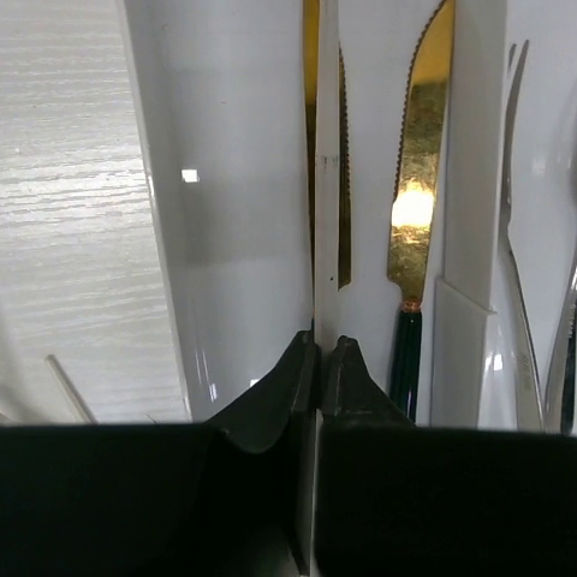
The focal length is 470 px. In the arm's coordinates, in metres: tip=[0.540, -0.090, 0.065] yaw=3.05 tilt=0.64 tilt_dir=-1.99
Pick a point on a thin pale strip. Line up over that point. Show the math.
Thin pale strip: at (326, 182)
Going straight down, the gripper lands at: (305, 306)
Error right in the image ≈ 0.008 m
Error up in the image ≈ 0.048 m
Image right, in the arm's axes = (cos(yaw), sin(yaw)) = (cos(3.05), sin(3.05)) = (-0.996, 0.091)
Image up, in the arm's axes = (-sin(yaw), cos(yaw)) = (-0.091, -0.996)
Move = error right × image right + error up × image up = 0.008 × (-0.996, 0.091) + 0.048 × (-0.091, -0.996) = (-0.012, -0.047) m
New position = tip + move = (0.540, -0.090) + (-0.012, -0.047) = (0.528, -0.137) m
Length of the move = √((-0.012)² + (-0.047)²) = 0.049 m
Lined up to begin with (within 0.02 m)? 0.049 ≥ 0.02, so no
